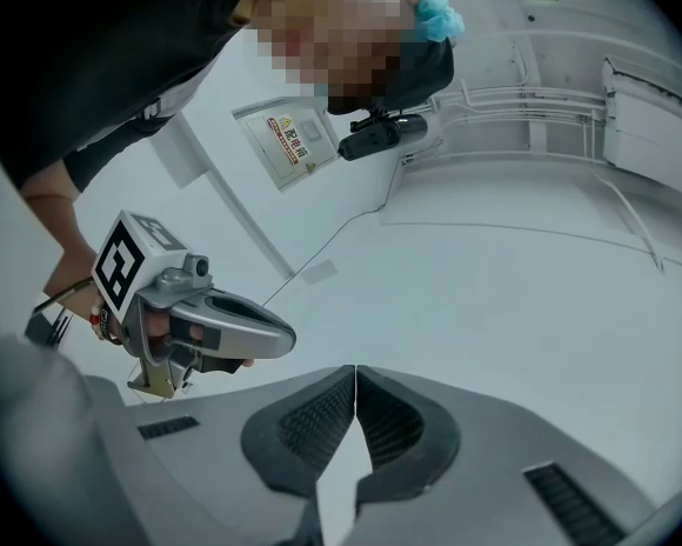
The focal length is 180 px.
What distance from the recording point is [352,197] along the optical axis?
1.193 m

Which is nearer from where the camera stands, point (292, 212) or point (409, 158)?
point (292, 212)

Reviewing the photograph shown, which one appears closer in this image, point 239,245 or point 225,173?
point 225,173

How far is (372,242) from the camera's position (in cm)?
109.1

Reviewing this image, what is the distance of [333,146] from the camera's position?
105.2cm

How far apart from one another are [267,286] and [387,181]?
1295 millimetres

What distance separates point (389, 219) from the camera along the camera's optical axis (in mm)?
1202

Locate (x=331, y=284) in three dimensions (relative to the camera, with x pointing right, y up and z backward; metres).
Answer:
(-0.055, -0.061, -0.972)

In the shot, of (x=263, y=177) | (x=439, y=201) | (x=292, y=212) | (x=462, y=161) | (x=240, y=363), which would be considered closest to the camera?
(x=240, y=363)

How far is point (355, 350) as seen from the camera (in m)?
0.612

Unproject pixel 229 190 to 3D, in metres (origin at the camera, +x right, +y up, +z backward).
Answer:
(-0.503, 0.372, -0.700)

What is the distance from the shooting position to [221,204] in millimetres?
718

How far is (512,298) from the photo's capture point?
0.448m

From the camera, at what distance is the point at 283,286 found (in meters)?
0.990

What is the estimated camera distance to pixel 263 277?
921mm

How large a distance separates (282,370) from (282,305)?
38.1cm

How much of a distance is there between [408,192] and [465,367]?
143.6 cm

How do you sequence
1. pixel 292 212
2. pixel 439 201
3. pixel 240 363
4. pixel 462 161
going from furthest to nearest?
pixel 462 161, pixel 439 201, pixel 292 212, pixel 240 363

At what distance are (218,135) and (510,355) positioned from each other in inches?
52.79

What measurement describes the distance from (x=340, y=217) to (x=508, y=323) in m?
1.050

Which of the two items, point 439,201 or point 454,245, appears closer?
point 454,245

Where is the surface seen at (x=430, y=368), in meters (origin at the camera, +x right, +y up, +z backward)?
(0.261, -0.283, -0.443)

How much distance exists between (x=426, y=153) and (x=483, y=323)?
5.373 feet
